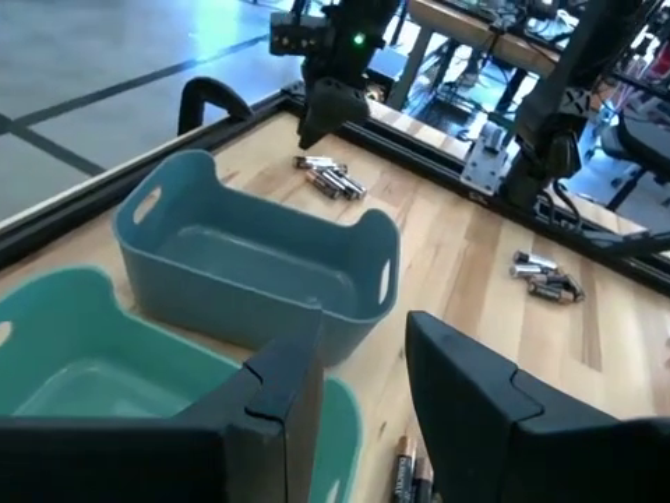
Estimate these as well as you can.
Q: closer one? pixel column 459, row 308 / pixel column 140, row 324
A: That would be pixel column 140, row 324.
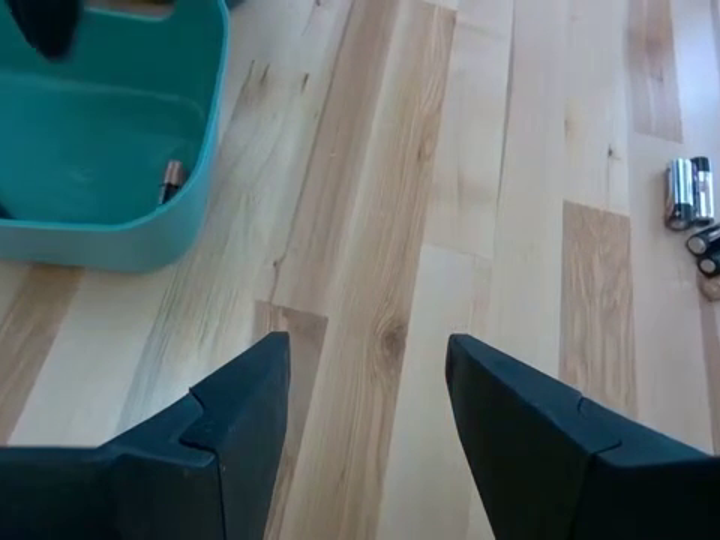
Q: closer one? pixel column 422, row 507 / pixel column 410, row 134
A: That would be pixel column 422, row 507.
